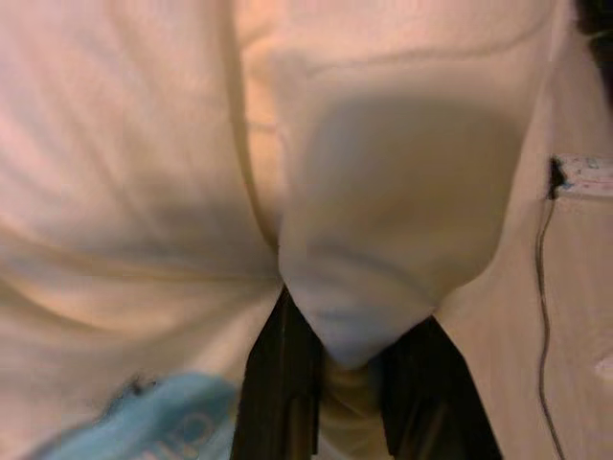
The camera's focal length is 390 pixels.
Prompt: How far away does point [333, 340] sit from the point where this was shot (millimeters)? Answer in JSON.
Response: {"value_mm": 71}

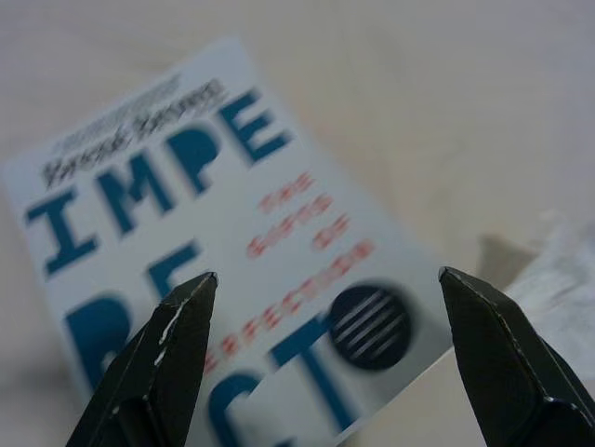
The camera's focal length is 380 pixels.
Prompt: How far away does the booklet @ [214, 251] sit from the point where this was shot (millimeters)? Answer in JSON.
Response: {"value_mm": 167}

